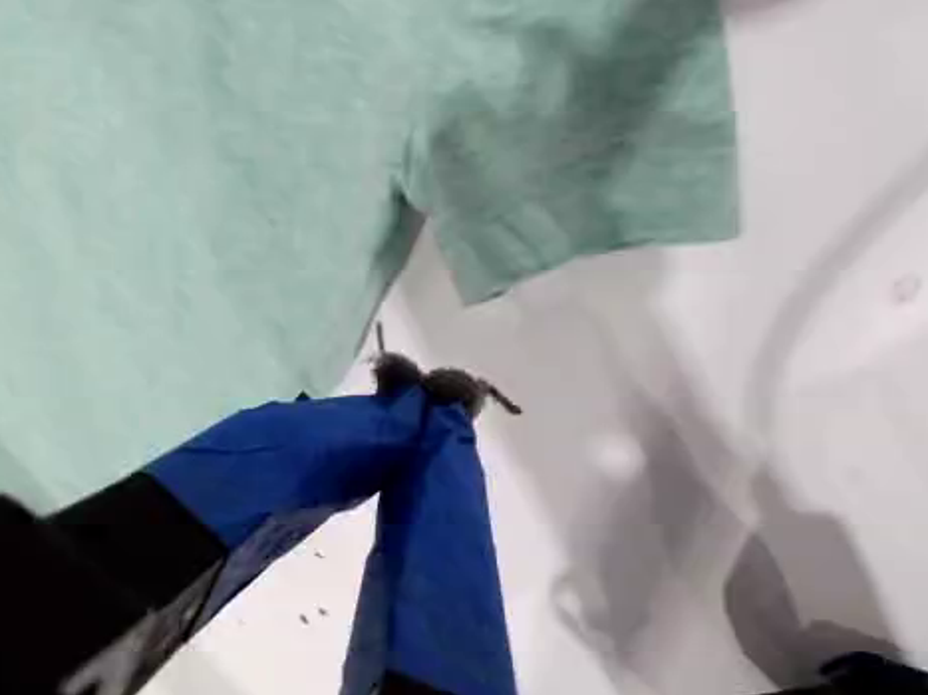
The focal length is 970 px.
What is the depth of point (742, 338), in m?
0.236
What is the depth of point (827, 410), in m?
0.233
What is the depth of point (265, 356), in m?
0.302
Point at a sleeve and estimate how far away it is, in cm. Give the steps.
Location: (581, 134)
Edges: (408, 156), (732, 116)
Apparent size = √((732 − 408)² + (156 − 116)²) = 326 px
Real size ≈ 7.8 cm
Distance = focal length × real size / apparent size = 970 × 7.8 / 326 = 23.2 cm
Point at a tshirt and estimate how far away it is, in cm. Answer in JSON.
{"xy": [130, 257], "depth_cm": 31.2}
